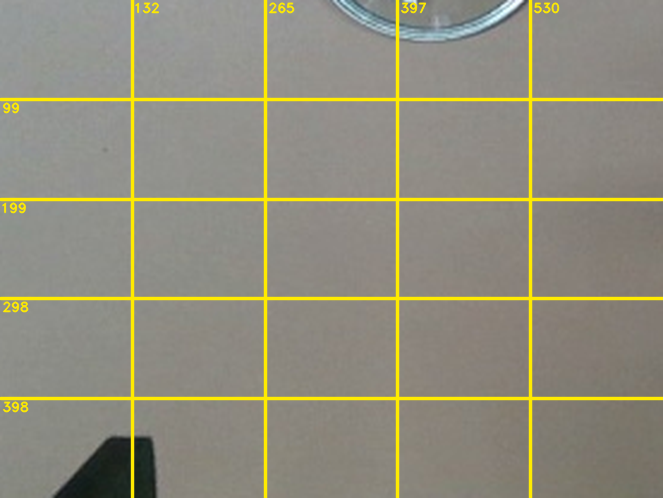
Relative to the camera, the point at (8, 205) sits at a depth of 69.5cm.
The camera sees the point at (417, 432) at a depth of 69.7cm.
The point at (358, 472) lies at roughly 71.6cm from the camera.
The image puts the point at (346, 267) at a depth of 66.6cm.
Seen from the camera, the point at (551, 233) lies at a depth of 63.2cm.
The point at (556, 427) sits 67.8cm from the camera.
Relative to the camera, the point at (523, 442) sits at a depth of 68.6cm.
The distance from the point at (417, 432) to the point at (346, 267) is 13.6cm.
